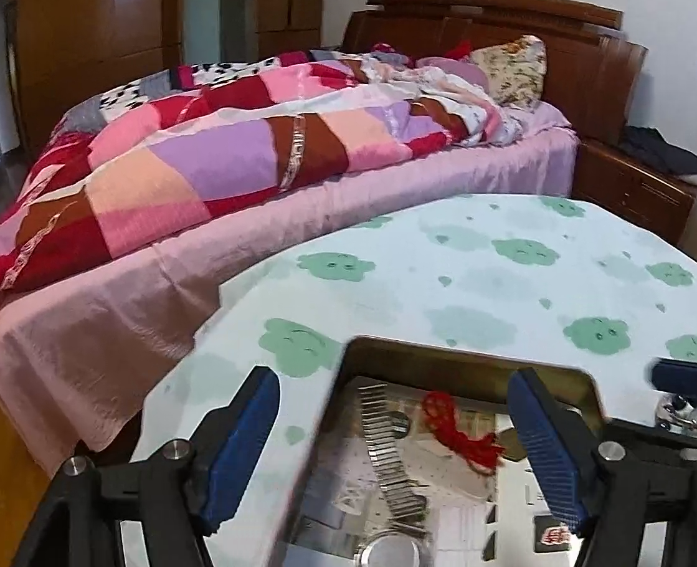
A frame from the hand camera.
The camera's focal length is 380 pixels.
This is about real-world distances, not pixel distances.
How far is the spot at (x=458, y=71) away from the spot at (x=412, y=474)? 1.538 metres
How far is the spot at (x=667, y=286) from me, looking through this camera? 0.301 metres
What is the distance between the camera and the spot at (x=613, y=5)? 1.061 metres
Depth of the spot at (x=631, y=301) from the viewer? 0.290 metres
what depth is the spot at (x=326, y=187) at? 0.821 metres
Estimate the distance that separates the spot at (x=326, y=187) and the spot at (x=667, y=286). 0.680 metres
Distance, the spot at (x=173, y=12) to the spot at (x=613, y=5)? 2.728 metres
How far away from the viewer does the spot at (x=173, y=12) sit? 2.020 metres
